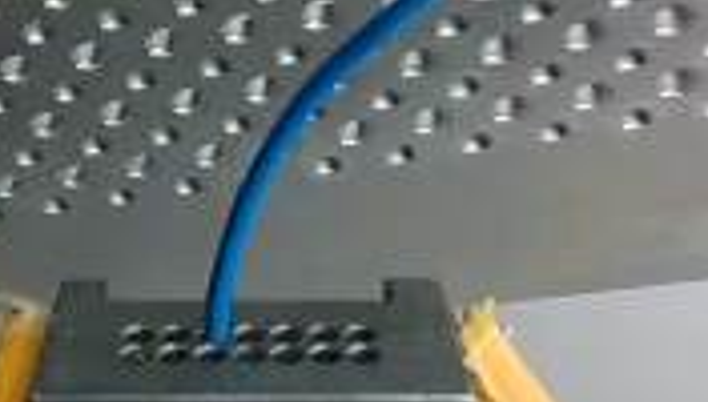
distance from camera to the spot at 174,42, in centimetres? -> It's 29.9 centimetres away.
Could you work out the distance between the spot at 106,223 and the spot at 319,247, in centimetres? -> Looks like 6.3 centimetres.
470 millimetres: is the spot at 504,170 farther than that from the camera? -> No.
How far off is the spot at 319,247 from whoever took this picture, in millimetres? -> The depth is 353 millimetres.
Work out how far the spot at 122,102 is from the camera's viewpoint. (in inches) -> The depth is 12.3 inches.
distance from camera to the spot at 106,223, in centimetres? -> 34.6 centimetres, roughly.
